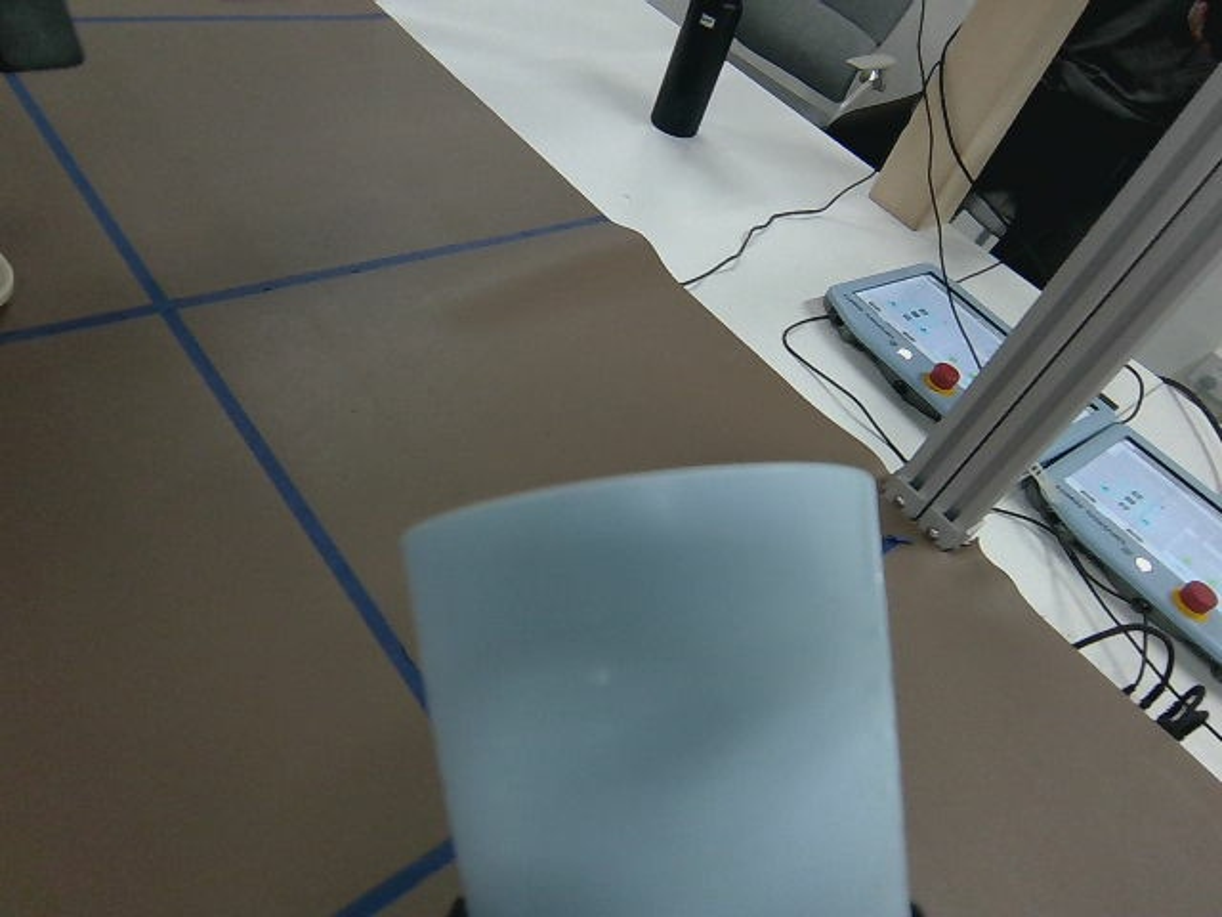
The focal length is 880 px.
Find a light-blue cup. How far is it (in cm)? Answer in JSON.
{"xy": [655, 658], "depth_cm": 8.3}
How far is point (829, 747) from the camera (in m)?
0.087
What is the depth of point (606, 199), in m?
1.058
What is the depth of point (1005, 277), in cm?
121.6
